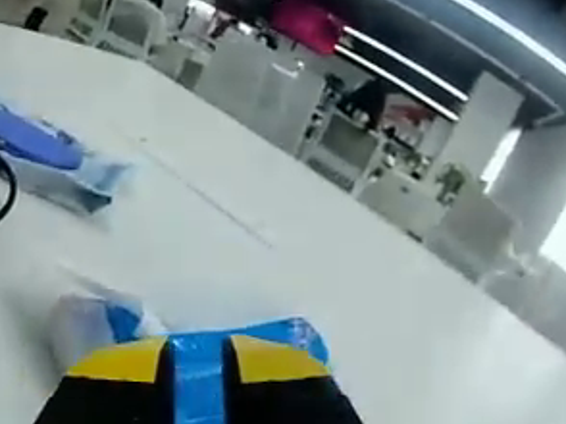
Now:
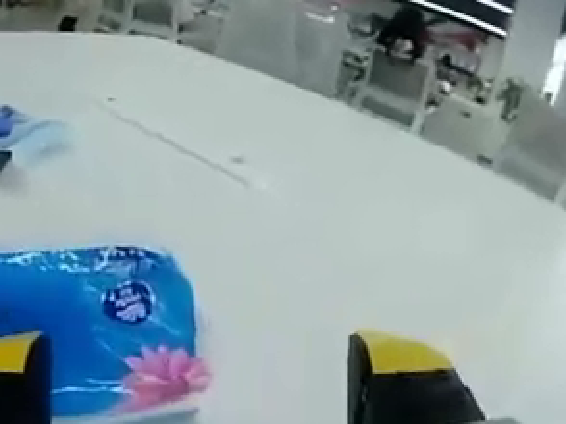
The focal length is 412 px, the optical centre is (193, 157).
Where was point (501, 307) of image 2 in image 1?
[449, 371]
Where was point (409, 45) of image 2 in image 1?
[366, 116]
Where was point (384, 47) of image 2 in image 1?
[343, 114]
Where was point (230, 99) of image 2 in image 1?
[230, 154]
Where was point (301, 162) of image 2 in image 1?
[300, 231]
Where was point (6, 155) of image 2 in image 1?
[104, 199]
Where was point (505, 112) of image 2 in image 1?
[441, 194]
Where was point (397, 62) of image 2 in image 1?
[353, 130]
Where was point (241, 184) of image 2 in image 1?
[266, 248]
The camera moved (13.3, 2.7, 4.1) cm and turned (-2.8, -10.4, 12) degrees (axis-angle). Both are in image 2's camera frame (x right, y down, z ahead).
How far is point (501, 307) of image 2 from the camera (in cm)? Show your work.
Match in image 1: (449, 371)
Lens distortion: too large to triangulate
Estimated depth ≈ 26.8 cm
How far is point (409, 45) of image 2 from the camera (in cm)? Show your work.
Match in image 1: (366, 116)
Lens distortion: too large to triangulate
Estimated depth ≈ 226.6 cm
